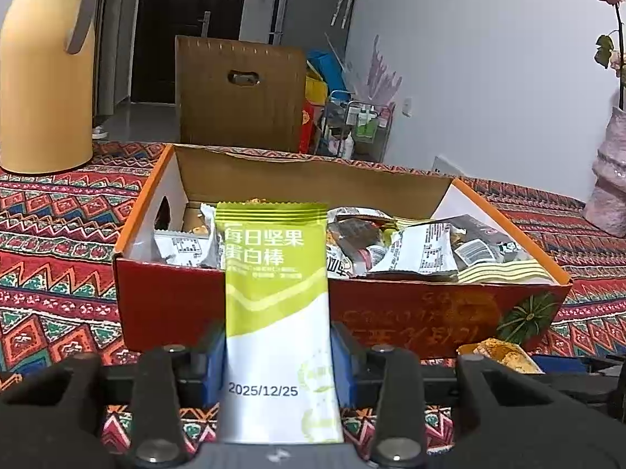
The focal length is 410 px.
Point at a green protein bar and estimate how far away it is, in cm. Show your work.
Location: (274, 302)
Edges: (224, 323), (329, 322)
Size in the image = sqrt((329 - 224)^2 + (323 - 322)^2) = 105 px
True size ≈ 3.8 cm
Depth = focal length * true size / size in the image = 410 * 3.8 / 105 = 14.8 cm
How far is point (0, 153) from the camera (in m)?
0.462
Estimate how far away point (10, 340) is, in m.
0.223
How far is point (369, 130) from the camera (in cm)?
195.1
